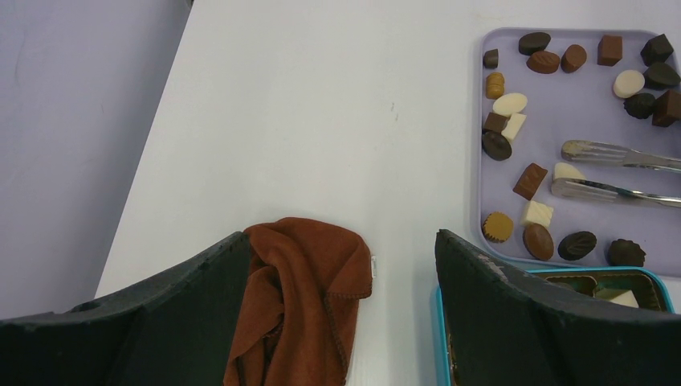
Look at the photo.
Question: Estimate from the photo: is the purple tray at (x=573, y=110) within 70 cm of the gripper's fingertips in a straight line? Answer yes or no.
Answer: yes

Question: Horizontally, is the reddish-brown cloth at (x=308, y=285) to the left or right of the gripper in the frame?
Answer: left

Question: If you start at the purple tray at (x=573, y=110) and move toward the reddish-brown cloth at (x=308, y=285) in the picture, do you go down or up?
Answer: down

